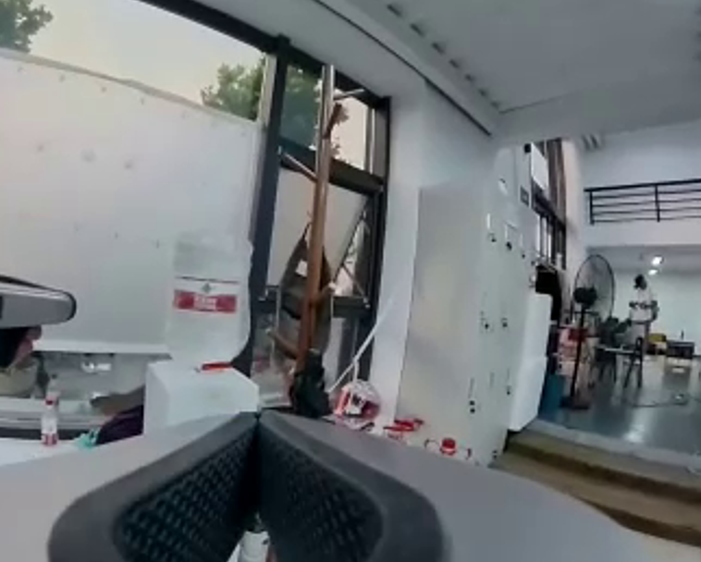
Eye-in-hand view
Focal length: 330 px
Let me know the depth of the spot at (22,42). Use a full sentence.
The range from the camera to the spot at (22,42) is 75.0 cm.
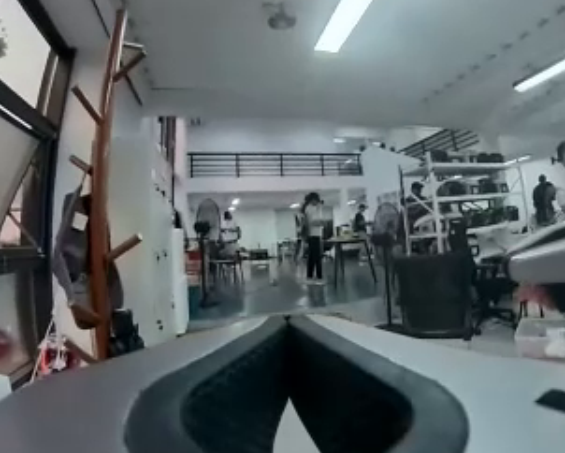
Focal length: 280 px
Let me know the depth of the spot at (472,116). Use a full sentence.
The range from the camera to the spot at (472,116) is 362.4 cm.
